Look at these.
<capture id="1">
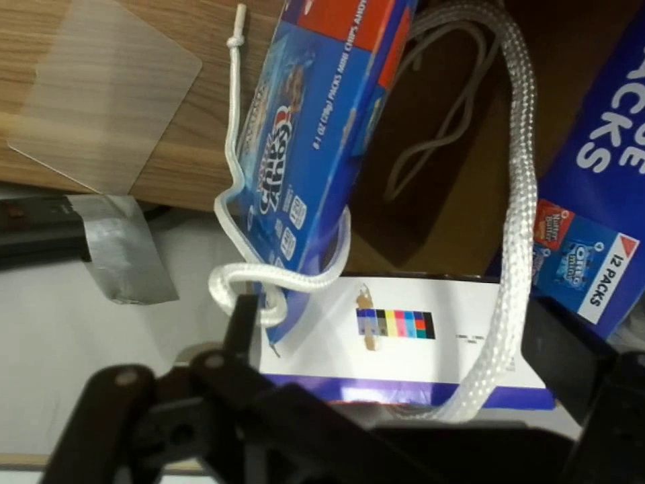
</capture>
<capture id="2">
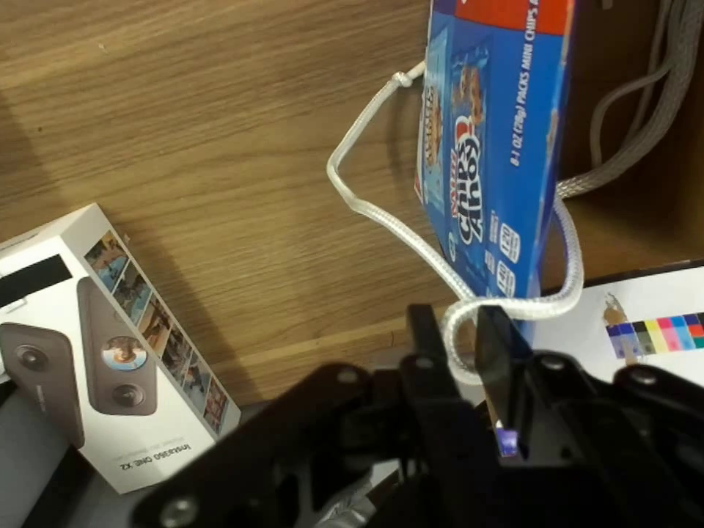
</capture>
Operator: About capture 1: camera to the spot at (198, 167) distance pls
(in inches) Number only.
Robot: 15.5
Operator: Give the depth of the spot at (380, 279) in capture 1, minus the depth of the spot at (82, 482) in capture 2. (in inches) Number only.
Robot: -8.6
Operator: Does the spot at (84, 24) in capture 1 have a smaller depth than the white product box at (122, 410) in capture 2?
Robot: yes
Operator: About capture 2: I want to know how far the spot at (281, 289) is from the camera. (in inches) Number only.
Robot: 17.4
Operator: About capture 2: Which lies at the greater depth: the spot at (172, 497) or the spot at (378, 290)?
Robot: spot at (378, 290)
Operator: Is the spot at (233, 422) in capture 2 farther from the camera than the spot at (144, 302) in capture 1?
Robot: yes
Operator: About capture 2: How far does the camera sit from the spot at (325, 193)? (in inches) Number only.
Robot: 15.8
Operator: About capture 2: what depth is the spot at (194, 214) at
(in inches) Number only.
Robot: 16.2
